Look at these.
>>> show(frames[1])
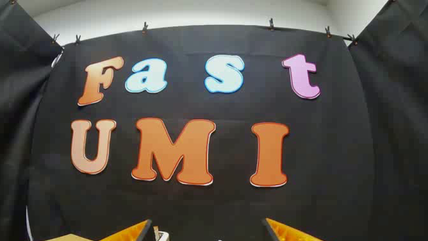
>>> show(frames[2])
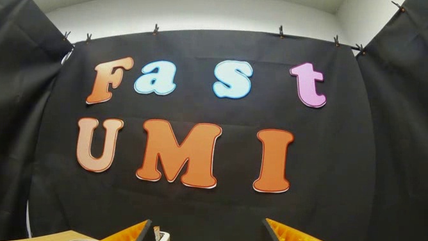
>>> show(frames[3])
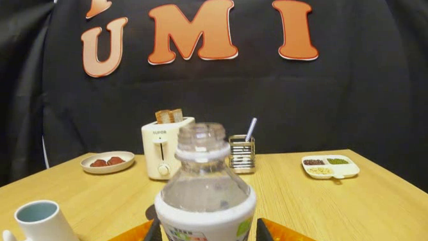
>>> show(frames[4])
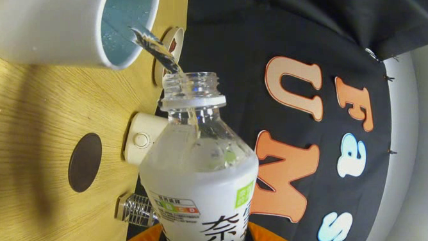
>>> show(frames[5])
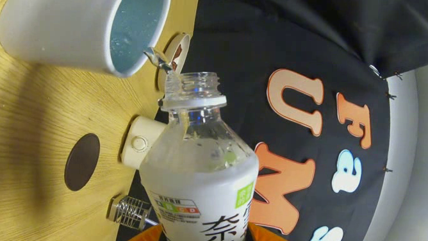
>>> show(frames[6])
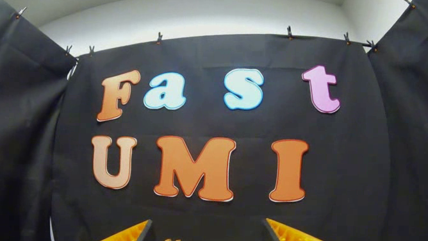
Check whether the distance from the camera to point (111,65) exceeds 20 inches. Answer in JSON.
{"result": true}

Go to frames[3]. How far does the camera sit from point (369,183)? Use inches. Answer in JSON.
{"result_in": 14.3}

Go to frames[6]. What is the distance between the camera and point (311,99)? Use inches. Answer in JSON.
{"result_in": 35.1}

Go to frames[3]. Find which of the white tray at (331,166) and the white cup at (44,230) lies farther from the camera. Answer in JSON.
{"result": "white tray"}

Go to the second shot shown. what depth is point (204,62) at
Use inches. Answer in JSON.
{"result_in": 41.1}

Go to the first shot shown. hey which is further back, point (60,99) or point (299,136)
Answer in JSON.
{"result": "point (60,99)"}

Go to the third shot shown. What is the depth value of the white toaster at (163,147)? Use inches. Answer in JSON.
{"result_in": 19.3}

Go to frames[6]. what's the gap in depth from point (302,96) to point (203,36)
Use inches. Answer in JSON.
{"result_in": 10.0}

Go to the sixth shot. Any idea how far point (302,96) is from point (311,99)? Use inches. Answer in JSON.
{"result_in": 1.8}

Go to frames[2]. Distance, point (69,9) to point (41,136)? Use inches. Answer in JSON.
{"result_in": 97.1}

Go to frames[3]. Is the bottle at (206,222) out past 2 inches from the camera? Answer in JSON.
{"result": true}

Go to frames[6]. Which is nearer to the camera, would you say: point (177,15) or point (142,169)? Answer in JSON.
{"result": "point (142,169)"}

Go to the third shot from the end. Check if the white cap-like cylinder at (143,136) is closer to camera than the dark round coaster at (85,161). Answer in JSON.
{"result": false}

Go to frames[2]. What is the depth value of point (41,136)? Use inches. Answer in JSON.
{"result_in": 37.8}

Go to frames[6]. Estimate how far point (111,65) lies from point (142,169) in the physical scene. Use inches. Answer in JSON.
{"result_in": 32.6}

